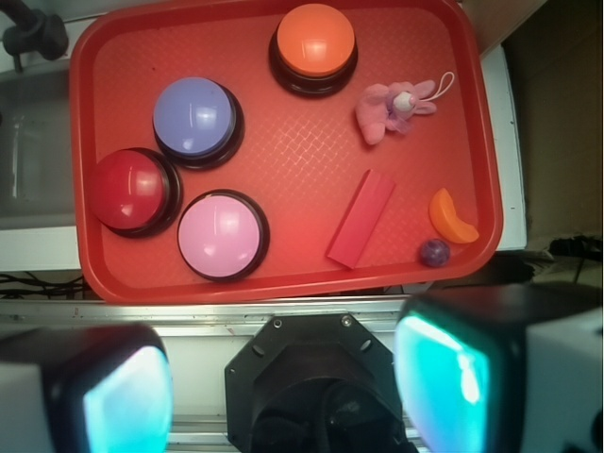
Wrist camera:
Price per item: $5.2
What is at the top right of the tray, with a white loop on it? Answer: It is a small pink plush toy.
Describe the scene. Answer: A red tray holds four round buttons in different colours, a small pink plush, a red block, an orange curved piece and a small purple ball. Dark gripper parts with glowing blue-green pads show at the bottom of the photo. Metal rails and a black base sit below the tray.
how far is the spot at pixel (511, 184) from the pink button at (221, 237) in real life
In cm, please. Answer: 29.8
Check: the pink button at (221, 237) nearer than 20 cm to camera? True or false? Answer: false
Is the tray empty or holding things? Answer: The tray is holding several things.
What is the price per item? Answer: The price per item is $5.2.
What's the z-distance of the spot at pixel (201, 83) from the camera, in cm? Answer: 27.3
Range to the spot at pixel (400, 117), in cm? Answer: 28.4
